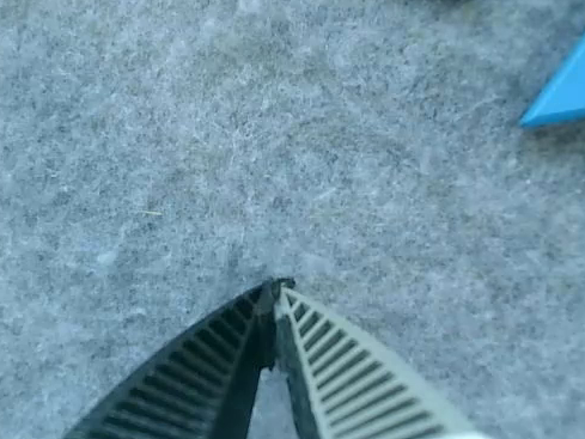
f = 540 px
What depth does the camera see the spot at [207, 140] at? 0.145m
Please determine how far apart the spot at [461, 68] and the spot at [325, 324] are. 0.071m
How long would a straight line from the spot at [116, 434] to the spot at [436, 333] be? 0.076m
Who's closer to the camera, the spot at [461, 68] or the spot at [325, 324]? the spot at [325, 324]
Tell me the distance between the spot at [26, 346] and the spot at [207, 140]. 0.078m
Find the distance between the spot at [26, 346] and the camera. 0.153m
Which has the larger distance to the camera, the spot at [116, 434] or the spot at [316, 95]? the spot at [316, 95]
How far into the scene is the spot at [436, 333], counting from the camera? 0.128m
